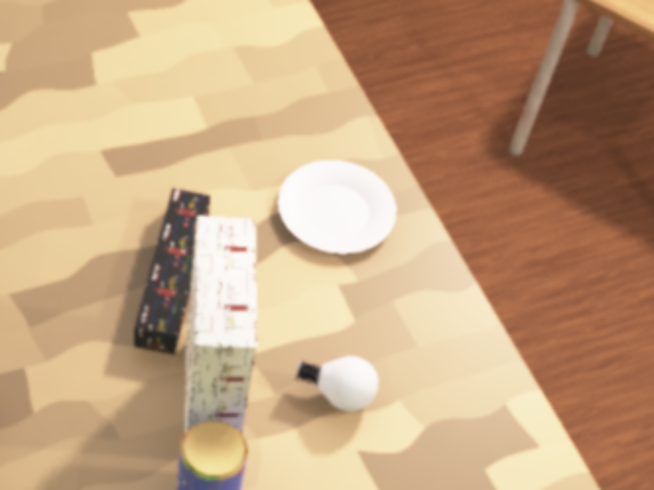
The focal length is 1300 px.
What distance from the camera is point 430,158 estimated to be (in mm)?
2756

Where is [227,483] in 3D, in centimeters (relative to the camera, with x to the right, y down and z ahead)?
(-9.6, 23.0, 123.9)

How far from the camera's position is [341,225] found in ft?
5.200

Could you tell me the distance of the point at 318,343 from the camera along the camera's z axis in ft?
4.857

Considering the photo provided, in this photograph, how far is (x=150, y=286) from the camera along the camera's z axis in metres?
1.448

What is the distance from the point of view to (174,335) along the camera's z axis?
1413 mm

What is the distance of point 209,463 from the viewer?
1232mm

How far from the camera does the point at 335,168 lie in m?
1.628

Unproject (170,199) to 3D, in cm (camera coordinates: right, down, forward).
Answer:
(-18.5, -5.3, 152.8)

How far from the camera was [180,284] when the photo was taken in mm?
1456

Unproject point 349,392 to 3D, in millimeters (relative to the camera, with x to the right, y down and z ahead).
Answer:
(24, 159, 1389)

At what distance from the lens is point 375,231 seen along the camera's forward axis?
5.173 feet

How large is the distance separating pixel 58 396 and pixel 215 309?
28.0 centimetres
